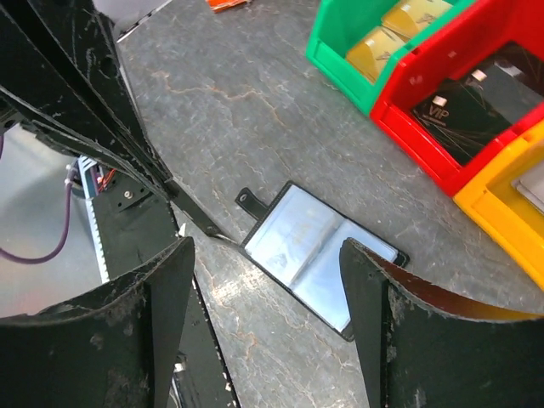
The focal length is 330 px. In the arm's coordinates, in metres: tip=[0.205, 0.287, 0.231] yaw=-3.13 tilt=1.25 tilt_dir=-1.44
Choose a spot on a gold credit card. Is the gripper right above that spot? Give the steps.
Gold credit card: pixel (410, 16)
Going straight down, the gripper lands at: (333, 289)
Offset right in the image ≈ 0.117 m
Offset up in the image ≈ 0.306 m
Image right, in the arm's axes = (cos(yaw), sin(yaw)) = (cos(-3.13), sin(-3.13)) = (-1.000, -0.012)
Image up, in the arm's axes = (-sin(yaw), cos(yaw)) = (0.012, -1.000)
Move = offset right × image right + offset up × image up = 0.117 × (-1.000, -0.012) + 0.306 × (0.012, -1.000) = (-0.113, -0.307) m
Goal = tip + move = (0.205, 0.287) + (-0.113, -0.307) = (0.092, -0.020) m
Distance to move = √((-0.113)² + (-0.307)²) = 0.327 m
Lined up (within 0.02 m)? 0.327 ≥ 0.02, so no
